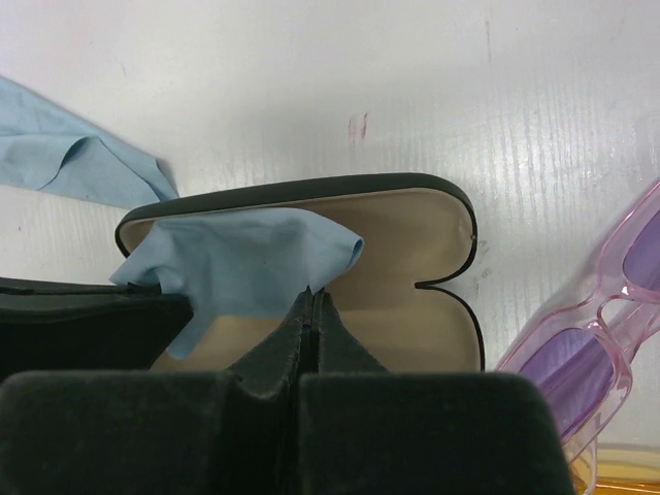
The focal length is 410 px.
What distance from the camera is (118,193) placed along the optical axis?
22.6 centimetres

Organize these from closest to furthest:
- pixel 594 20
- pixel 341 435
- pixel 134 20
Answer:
pixel 341 435
pixel 594 20
pixel 134 20

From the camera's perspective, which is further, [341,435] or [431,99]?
[431,99]

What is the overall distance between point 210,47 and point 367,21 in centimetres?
8.2

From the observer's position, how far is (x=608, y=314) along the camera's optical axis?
0.165 metres

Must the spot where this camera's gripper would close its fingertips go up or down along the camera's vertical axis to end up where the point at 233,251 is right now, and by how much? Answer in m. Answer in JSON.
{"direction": "up", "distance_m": 0.019}

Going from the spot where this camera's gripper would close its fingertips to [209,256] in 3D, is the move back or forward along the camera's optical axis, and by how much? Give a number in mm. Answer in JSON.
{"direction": "forward", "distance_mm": 22}

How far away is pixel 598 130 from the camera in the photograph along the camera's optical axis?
0.545ft

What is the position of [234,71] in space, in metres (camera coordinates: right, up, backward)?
(-0.050, 0.091, -0.205)

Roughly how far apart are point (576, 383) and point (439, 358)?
0.061 m

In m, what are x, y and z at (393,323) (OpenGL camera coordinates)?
(0.029, -0.035, -0.191)

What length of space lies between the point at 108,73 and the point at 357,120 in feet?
0.477

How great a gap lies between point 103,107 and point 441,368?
0.752 feet

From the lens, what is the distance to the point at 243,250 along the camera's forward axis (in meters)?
0.162

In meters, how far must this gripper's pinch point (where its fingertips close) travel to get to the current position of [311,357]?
0.060

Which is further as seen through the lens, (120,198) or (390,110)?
(120,198)

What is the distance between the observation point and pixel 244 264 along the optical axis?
0.167 m

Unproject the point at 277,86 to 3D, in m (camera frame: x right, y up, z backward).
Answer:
(-0.027, 0.081, -0.200)

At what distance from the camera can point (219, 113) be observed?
0.687 ft

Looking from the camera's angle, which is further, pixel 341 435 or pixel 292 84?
pixel 292 84

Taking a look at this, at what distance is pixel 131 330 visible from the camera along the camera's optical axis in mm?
153

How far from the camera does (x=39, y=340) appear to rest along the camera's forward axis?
12.1cm

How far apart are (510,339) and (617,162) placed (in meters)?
0.087

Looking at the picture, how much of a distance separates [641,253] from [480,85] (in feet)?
0.314

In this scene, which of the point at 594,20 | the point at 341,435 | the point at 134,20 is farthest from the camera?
the point at 134,20

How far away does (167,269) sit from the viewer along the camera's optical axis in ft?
0.564

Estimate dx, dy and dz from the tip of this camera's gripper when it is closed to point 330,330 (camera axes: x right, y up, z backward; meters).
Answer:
(0.005, -0.001, 0.044)
